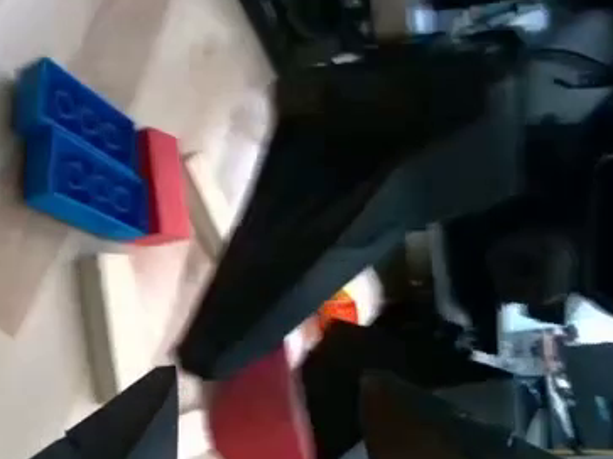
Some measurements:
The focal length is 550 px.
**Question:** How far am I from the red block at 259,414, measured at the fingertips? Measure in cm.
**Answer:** 0.8 centimetres

